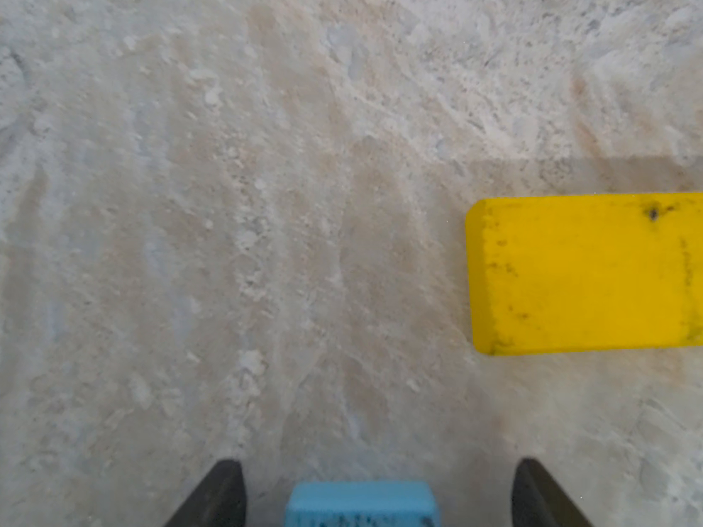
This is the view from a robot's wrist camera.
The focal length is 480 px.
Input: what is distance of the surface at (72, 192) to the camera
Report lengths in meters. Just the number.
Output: 0.113
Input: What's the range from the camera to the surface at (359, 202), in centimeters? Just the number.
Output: 11.1
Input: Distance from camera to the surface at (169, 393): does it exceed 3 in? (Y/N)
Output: Y
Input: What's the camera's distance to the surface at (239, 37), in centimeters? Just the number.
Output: 11.6
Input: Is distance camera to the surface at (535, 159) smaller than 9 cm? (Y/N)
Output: N
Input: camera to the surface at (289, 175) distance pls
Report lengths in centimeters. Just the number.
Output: 11.2
